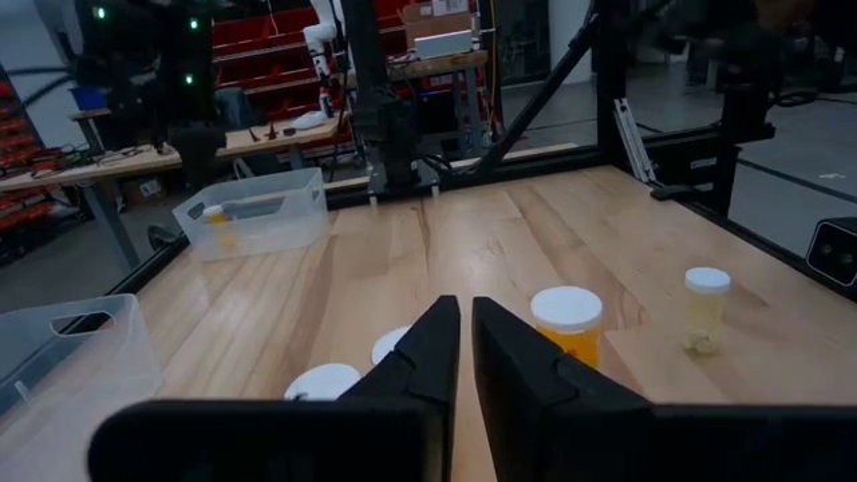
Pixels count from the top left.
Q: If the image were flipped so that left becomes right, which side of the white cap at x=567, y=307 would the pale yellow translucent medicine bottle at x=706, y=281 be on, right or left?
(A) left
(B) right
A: (A) left
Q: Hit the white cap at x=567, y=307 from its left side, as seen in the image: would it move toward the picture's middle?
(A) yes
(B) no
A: (B) no
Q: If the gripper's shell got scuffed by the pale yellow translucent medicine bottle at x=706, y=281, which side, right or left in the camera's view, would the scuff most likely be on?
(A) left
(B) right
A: (B) right
